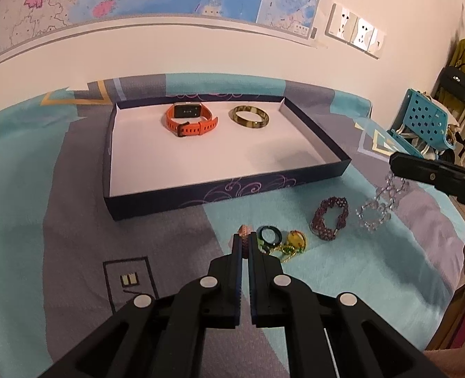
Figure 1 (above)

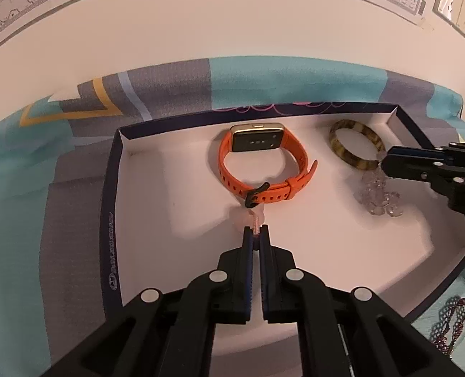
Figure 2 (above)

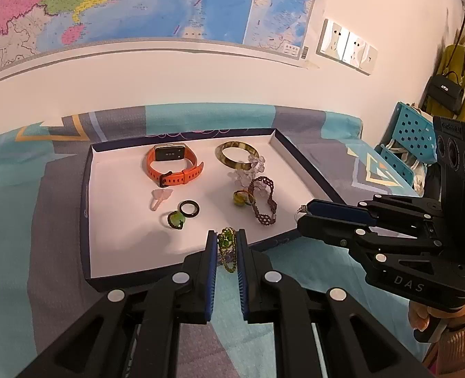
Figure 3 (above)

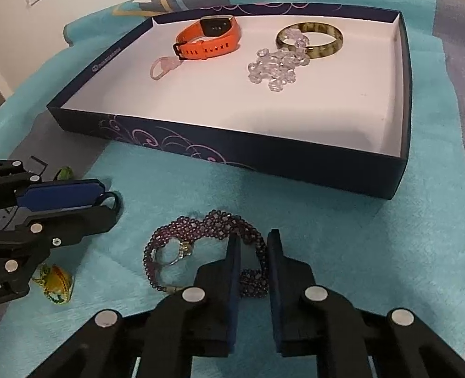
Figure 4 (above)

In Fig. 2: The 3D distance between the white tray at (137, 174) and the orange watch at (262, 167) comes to 9.8 centimeters.
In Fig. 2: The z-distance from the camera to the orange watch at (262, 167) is 16.9 centimeters.
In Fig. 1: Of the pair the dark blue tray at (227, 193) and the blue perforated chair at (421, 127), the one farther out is the blue perforated chair.
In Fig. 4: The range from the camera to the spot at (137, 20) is 39.6 centimeters.
